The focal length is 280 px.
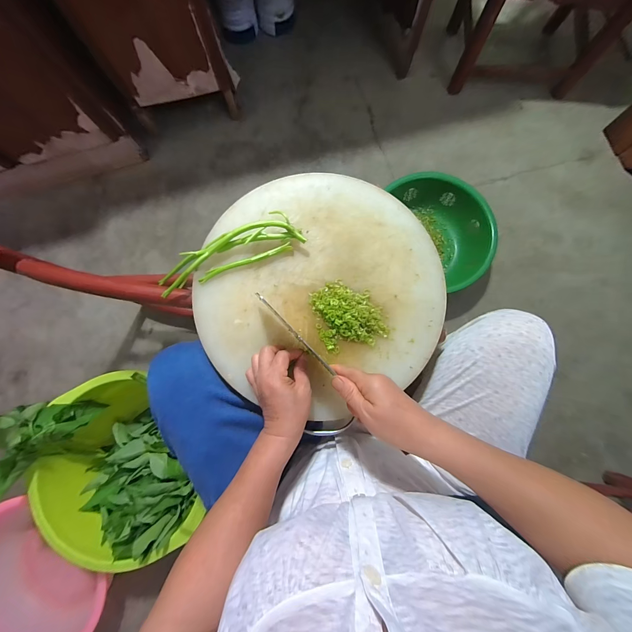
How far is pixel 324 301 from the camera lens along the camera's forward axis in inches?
16.11

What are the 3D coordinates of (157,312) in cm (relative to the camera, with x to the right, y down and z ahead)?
(-47.6, -0.9, 83.9)

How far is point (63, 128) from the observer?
0.714m

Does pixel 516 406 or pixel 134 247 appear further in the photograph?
pixel 134 247

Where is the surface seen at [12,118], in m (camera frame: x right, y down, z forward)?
(-0.725, -0.471, 0.668)

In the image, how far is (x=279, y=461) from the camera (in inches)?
13.37

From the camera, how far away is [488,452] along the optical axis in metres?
0.275

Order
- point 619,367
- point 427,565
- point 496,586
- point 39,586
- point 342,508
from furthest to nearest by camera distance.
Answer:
point 619,367 → point 39,586 → point 342,508 → point 427,565 → point 496,586

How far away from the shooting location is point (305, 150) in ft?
2.915

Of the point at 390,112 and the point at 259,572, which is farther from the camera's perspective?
the point at 390,112

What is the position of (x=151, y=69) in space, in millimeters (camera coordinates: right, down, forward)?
(-403, -604, 685)

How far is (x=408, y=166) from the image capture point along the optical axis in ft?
2.840

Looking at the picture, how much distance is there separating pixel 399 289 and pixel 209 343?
29.3cm

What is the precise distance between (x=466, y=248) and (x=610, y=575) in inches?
28.59

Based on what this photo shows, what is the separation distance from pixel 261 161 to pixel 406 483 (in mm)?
936

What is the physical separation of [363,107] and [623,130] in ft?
2.524

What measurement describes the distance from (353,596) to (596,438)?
3.159 feet

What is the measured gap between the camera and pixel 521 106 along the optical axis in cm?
87.8

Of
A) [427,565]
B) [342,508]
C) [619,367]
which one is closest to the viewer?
[427,565]

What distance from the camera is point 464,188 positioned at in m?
0.763

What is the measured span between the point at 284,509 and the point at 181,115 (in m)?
1.096

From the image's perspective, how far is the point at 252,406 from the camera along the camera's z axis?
41.3 centimetres

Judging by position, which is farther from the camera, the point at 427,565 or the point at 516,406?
the point at 516,406
